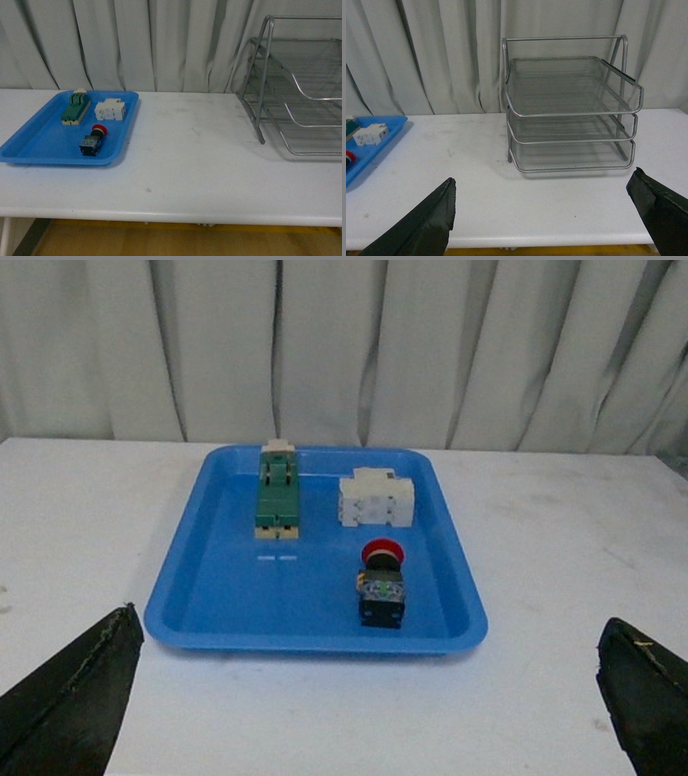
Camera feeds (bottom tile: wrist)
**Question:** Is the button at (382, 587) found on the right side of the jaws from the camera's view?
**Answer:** Yes.

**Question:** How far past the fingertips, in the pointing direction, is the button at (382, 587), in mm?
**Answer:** 289 millimetres.

